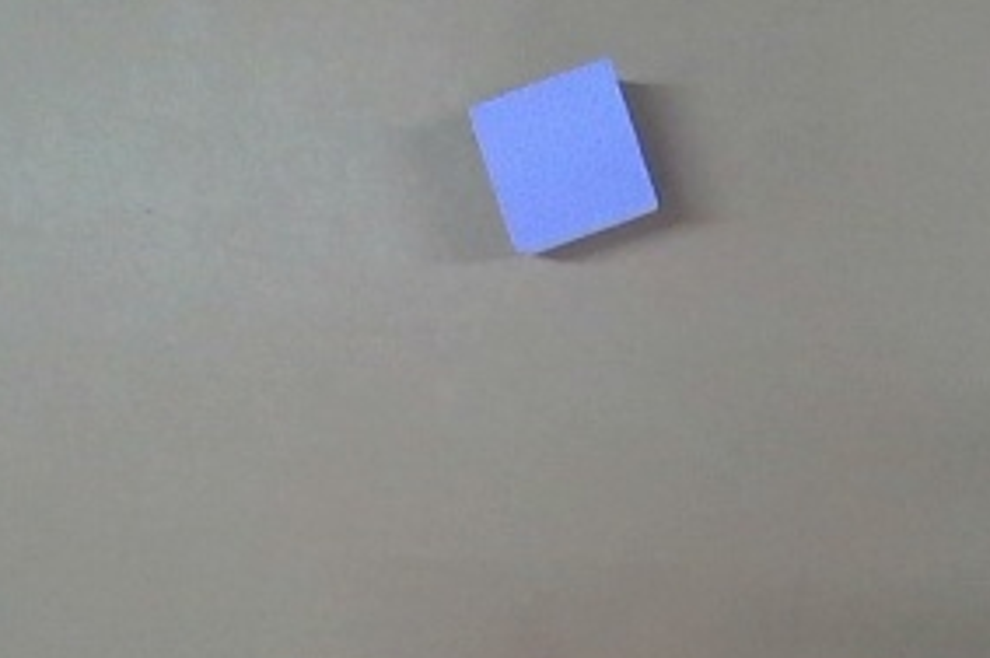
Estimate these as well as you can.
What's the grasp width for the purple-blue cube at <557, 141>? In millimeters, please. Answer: It measures about 58 millimeters.
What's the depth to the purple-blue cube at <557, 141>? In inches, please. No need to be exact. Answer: It's about 21 inches away.
